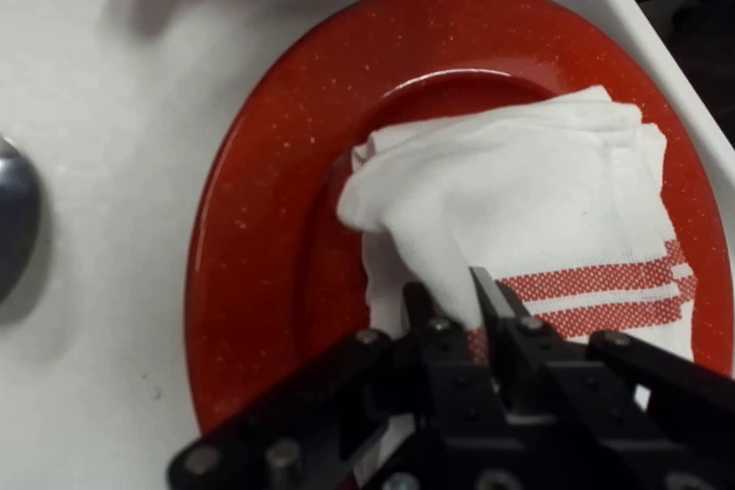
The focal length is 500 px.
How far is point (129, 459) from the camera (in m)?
0.163
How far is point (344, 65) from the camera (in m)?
0.179
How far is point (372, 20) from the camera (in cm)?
18.3
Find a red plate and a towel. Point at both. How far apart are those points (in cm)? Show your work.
Red plate: pixel (405, 60), depth ≈ 19.1 cm
Towel: pixel (511, 189), depth ≈ 17.4 cm
Difference in the image plane ≈ 6.2 cm
Depth difference = 19.1 - 17.4 = 1.7 cm
Total distance = √(difference in the image plane² + depth difference²) = √(6.2² + 1.7²) = 6.4 cm
